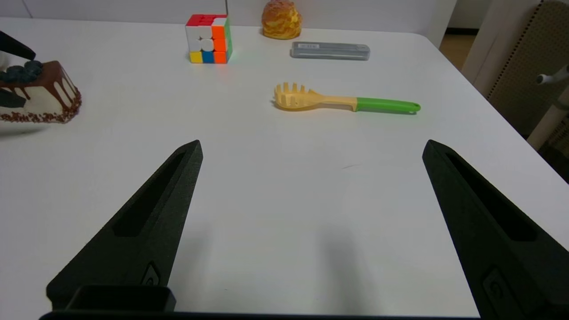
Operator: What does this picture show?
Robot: It shows a white table with a few objects on it, including a puzzle cube, a pronged utensil and what looks like a slice of cake, seen between two dark gripper fingers.
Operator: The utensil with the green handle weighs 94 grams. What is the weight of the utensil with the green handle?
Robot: It weighs 94 grams.
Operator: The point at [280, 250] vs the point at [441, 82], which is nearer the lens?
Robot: The point at [280, 250].
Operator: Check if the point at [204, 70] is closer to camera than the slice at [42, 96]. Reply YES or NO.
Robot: NO.
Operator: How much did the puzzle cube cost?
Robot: Can't tell from the photo.
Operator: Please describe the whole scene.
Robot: Two dark gripper fingers reach over a mostly empty white table. Toward the back are a colorful puzzle cube, a shiny golden-orange item, a flat gray case and a pronged utensil with a green handle. At the left edge, a dark object partly overlaps what looks like a slice of cake with dark drips and berries.
